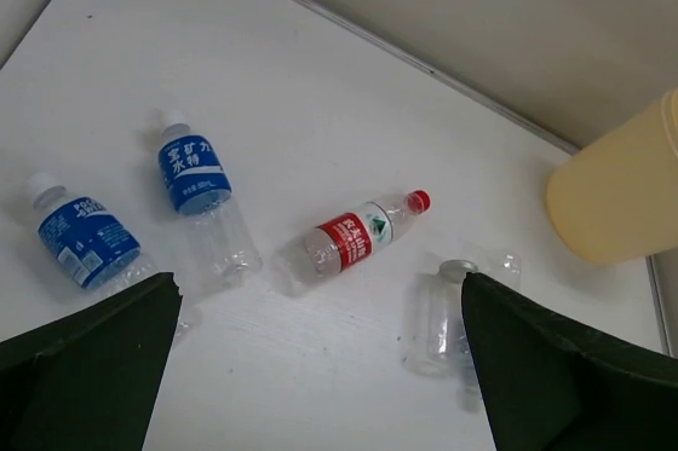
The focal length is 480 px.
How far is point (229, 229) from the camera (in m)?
0.552
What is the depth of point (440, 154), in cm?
77.0
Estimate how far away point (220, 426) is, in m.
0.468
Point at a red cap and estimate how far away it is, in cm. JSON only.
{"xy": [418, 198], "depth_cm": 65.4}
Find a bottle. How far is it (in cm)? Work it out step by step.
Position in the image: (220, 248)
Opposite edges: (174, 110), (233, 285)
Apparent size = √((233 - 174)² + (285 - 110)²) = 185 px
True size ≈ 21.3 cm
Depth = focal length · true size / apparent size = 480 · 21.3 / 185 = 55.3 cm
